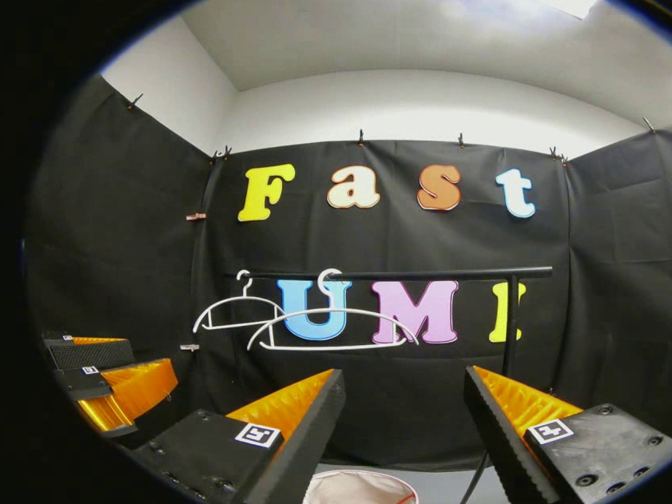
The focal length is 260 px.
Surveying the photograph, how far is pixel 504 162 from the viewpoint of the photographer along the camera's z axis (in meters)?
1.063

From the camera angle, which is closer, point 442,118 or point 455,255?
point 455,255

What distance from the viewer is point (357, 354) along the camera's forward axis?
990mm

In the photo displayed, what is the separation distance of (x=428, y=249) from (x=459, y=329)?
1.361 feet

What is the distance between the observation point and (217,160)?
1.336 metres

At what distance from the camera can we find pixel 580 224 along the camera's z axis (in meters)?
0.824

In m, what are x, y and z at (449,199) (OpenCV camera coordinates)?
(0.513, -0.284, 1.076)

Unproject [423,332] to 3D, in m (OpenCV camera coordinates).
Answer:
(0.346, 0.378, 0.954)

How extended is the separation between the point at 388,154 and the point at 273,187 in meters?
0.600

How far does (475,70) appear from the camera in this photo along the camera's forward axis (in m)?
1.543

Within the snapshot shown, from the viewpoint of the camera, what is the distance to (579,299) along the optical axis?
0.764m

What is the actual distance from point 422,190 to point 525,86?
2006mm

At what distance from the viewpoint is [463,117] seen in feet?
4.670

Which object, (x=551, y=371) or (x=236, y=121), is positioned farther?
(x=236, y=121)

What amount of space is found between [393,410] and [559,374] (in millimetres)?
863

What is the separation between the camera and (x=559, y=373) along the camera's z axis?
0.759 meters

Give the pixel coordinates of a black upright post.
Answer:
(510,327)

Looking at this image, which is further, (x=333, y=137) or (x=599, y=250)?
(x=333, y=137)
